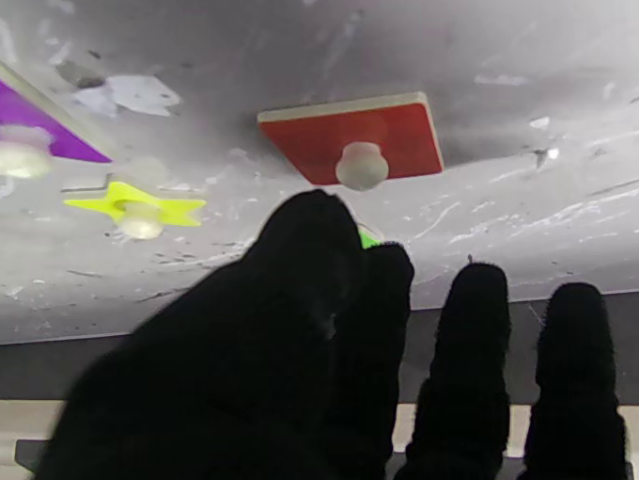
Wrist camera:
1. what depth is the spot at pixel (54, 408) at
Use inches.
22.7
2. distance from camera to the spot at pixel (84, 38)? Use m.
0.108
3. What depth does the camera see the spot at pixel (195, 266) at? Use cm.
28.5
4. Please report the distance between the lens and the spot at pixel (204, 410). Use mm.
57
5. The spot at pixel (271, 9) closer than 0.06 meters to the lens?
nope
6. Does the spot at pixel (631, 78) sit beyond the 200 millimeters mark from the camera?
nope
